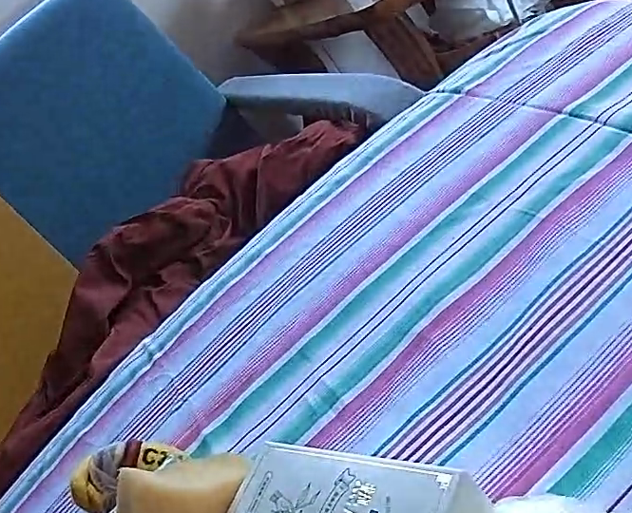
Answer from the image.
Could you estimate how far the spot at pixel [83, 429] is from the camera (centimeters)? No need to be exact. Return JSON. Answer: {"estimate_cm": 43}
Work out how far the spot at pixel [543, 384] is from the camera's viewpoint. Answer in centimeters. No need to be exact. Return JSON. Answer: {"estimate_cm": 24}
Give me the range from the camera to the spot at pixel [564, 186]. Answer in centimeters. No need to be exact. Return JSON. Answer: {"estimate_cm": 33}
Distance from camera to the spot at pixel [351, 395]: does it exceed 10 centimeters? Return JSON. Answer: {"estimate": true}
